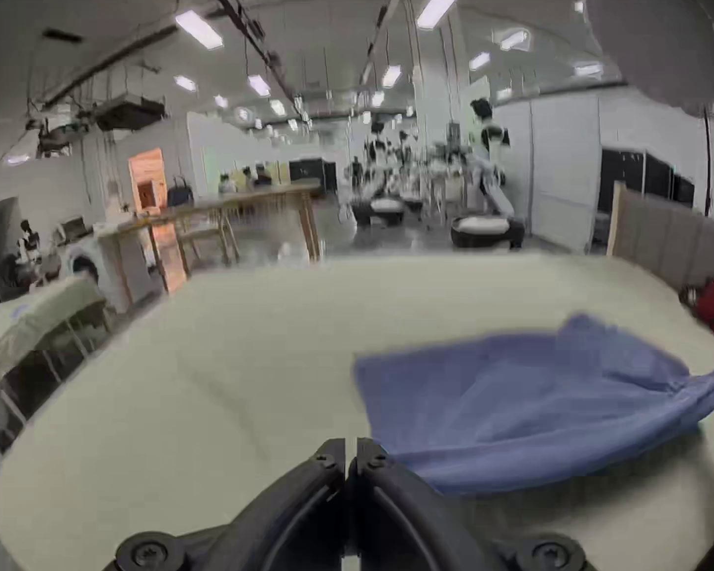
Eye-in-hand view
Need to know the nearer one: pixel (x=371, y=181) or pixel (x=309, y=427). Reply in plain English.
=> Pixel (x=309, y=427), I think.
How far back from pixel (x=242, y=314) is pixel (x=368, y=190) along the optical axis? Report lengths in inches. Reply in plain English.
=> Approximately 124.7 in.
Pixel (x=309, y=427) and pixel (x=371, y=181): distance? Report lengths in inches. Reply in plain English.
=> About 148.4 in apart.
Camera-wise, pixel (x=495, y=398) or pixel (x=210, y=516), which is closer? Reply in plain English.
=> Pretty sure it's pixel (x=210, y=516).
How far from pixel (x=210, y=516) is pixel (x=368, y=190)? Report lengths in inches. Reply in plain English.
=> They're about 152.1 in apart.
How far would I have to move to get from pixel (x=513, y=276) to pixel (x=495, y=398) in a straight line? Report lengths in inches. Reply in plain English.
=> Best guess: 17.1 in.
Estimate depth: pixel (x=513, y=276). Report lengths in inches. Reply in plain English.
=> It's roughly 25.3 in from the lens.
